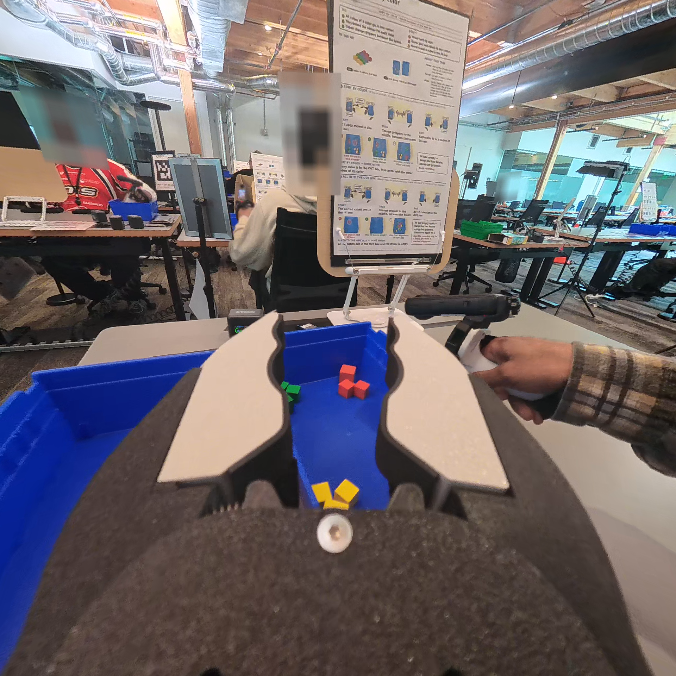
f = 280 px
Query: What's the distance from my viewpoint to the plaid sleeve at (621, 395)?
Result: 0.229 metres
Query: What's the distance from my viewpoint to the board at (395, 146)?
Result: 0.566 metres
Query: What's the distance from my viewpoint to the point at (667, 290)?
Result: 3.591 metres
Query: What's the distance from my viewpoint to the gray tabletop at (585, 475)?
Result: 0.376 metres
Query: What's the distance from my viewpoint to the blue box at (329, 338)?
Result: 0.487 metres
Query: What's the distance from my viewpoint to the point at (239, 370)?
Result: 0.090 metres
